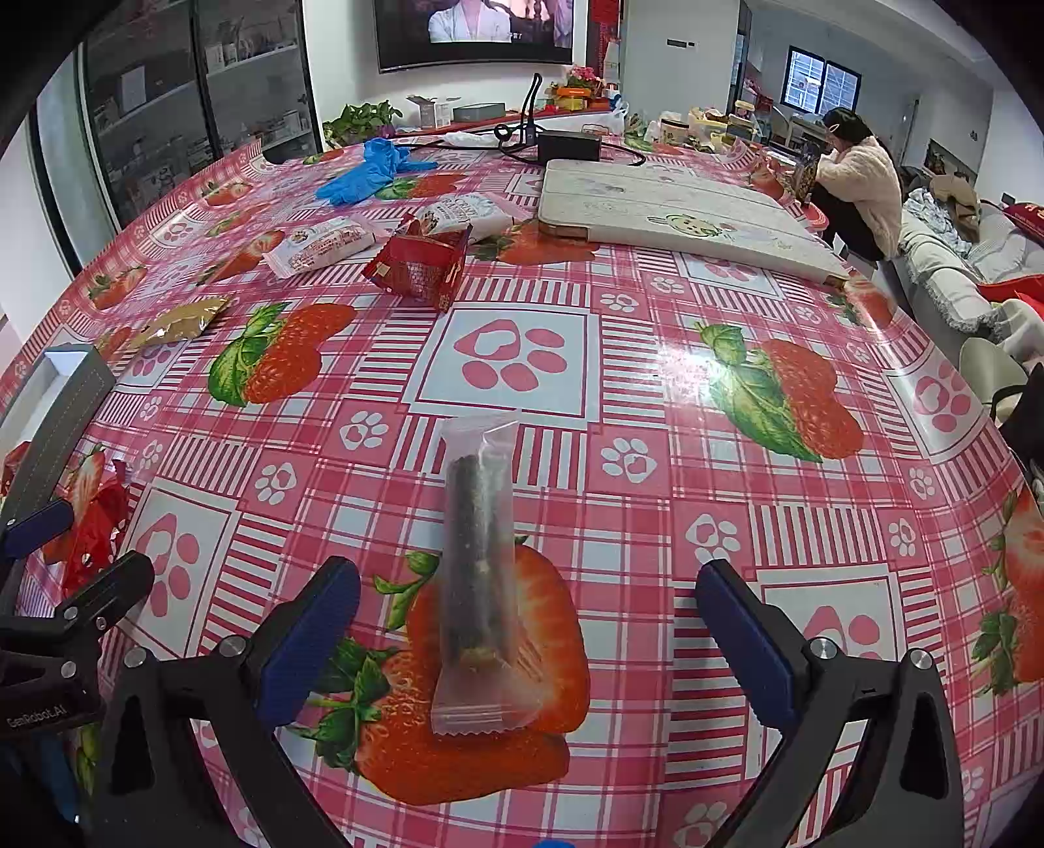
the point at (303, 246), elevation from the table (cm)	1.6
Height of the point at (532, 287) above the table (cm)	0.0
